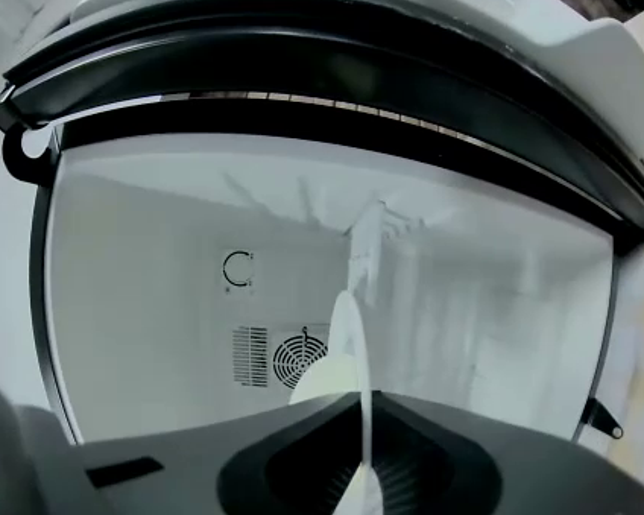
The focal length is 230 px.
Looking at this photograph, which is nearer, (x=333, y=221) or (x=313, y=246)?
(x=333, y=221)

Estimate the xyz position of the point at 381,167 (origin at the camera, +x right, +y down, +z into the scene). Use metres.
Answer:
(0.027, -0.043, 0.103)

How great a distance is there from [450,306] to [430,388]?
0.460 feet

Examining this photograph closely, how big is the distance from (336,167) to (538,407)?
33.2cm

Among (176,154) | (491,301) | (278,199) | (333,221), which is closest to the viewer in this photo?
(176,154)

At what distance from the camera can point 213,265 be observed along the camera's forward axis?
30.0 centimetres

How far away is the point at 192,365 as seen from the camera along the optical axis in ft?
0.97

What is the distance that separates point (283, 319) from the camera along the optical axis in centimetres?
30.0

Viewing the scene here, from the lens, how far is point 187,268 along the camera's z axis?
298 mm

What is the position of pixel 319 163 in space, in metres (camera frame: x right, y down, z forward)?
(-0.002, -0.043, 0.103)

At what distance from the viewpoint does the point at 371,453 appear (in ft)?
0.27

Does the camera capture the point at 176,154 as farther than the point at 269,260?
No

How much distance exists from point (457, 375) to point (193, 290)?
1.371 ft

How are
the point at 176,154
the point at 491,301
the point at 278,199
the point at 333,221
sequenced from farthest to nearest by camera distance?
the point at 491,301
the point at 333,221
the point at 278,199
the point at 176,154

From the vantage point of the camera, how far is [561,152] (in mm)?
73

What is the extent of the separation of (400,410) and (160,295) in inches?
13.47

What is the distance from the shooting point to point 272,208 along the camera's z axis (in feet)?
0.59

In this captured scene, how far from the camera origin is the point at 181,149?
0.330 ft

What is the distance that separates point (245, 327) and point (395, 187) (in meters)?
0.27

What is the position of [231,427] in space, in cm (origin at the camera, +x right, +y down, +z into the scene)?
(-3.1, 5.3, 6.2)

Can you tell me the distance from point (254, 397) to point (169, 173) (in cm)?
30.2

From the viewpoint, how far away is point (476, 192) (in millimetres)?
108

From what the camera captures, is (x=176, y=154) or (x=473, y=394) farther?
(x=473, y=394)
